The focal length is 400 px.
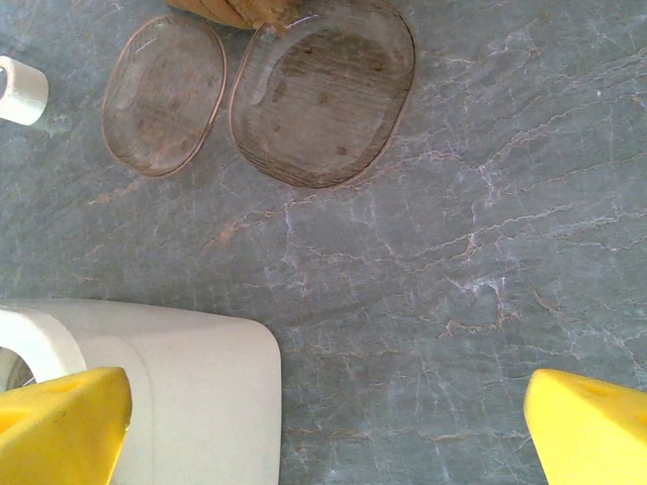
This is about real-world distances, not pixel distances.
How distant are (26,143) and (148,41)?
215 millimetres

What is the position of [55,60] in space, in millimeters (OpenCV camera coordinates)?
(-320, -210, 460)

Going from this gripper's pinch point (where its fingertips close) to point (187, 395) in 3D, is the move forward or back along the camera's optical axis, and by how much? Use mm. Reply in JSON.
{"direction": "forward", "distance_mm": 109}

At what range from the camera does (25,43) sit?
19.20 inches

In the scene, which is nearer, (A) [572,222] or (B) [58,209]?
(A) [572,222]

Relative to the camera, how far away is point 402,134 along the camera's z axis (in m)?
0.28

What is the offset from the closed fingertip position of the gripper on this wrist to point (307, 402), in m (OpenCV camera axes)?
(-0.015, 0.085, 0.196)

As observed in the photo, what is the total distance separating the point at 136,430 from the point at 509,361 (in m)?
0.20

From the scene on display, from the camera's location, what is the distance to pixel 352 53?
0.974 ft

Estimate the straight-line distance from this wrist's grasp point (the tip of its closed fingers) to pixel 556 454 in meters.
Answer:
0.05

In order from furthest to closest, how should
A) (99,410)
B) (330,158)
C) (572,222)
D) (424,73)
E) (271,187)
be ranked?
(271,187) → (330,158) → (424,73) → (572,222) → (99,410)

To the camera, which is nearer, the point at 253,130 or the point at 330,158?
the point at 330,158

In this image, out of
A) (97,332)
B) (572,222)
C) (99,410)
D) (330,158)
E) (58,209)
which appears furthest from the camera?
(58,209)

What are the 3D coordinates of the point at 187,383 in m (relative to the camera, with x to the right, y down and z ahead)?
(-0.073, 0.075, 0.205)

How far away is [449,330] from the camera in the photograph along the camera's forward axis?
252 mm

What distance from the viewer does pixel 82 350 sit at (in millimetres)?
163

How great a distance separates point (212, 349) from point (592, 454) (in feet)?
0.68

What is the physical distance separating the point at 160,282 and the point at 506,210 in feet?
0.97

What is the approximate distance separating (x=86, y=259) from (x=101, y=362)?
0.29 metres

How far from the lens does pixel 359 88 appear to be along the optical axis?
0.29 meters

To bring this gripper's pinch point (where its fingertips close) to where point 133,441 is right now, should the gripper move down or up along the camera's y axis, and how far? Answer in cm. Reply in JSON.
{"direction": "down", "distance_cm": 5.0}

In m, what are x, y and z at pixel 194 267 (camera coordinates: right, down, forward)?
(-0.116, 0.025, 0.345)

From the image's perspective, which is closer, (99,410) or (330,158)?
(99,410)

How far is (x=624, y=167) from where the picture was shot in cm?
22.0

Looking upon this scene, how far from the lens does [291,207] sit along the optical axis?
0.31 meters

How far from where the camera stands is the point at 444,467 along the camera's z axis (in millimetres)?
247

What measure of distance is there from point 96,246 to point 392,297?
31.3 centimetres
